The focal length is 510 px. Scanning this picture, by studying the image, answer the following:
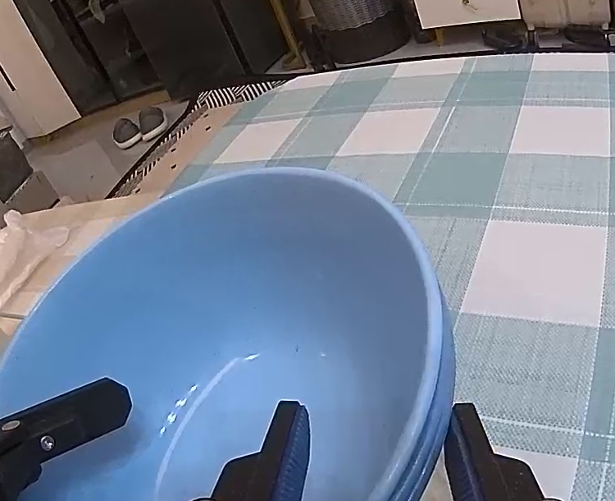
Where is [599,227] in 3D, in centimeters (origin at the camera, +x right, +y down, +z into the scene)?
(19.6, -1.9, 29.9)

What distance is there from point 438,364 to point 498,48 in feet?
6.246

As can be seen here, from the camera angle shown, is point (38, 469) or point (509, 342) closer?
point (38, 469)

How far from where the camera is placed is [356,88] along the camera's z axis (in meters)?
0.587

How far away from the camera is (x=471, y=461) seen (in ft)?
0.310

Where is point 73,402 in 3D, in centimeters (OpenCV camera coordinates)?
(-9.2, 5.6, 17.4)

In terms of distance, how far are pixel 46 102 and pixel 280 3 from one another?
1967mm

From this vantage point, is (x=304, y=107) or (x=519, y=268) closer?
(x=519, y=268)

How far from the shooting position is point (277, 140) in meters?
0.562

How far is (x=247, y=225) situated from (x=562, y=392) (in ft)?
0.589

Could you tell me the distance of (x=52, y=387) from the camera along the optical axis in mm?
195

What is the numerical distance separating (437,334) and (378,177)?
327mm

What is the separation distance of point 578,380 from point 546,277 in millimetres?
78

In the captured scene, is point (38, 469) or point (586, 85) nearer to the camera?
point (38, 469)

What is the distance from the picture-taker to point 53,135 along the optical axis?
3400 mm

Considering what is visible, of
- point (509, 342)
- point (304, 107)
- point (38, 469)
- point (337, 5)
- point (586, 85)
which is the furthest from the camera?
point (337, 5)

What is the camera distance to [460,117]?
0.464 m

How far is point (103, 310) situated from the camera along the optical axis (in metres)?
0.214

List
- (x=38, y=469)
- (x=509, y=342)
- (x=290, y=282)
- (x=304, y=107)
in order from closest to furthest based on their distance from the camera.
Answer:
(x=38, y=469) < (x=290, y=282) < (x=509, y=342) < (x=304, y=107)

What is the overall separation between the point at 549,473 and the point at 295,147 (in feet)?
1.364

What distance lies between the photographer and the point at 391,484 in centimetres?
10.2

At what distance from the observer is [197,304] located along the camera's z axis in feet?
0.725

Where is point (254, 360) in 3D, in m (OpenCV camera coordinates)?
(-0.024, 0.047, 0.215)
